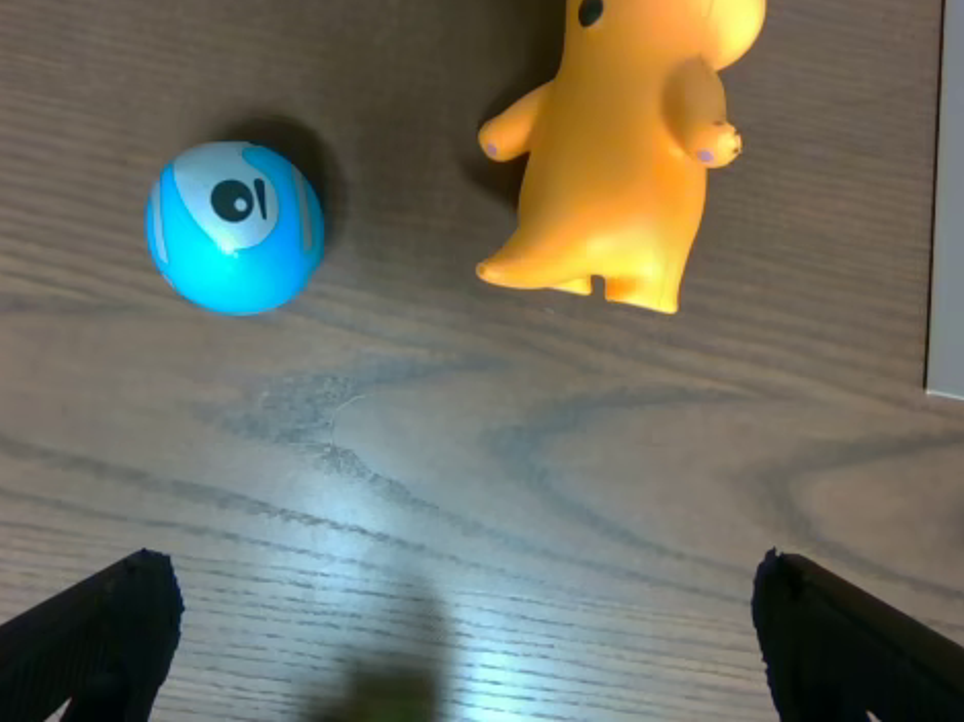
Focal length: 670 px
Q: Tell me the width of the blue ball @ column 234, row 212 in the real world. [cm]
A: 5.6 cm.
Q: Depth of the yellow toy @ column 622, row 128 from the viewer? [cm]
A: 20.6 cm.
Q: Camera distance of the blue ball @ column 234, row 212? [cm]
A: 20.5 cm.
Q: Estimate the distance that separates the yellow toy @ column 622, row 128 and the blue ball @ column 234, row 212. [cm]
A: 12.3 cm.
